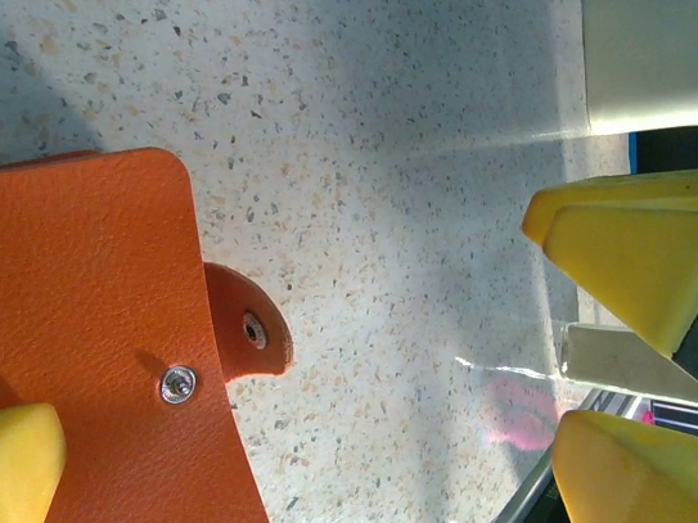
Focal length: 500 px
Q: how far r the fingers from the card holder at pixel [55, 333]
A: Measured from the fingertips, the card holder at pixel [55, 333] is 5.0 cm away.
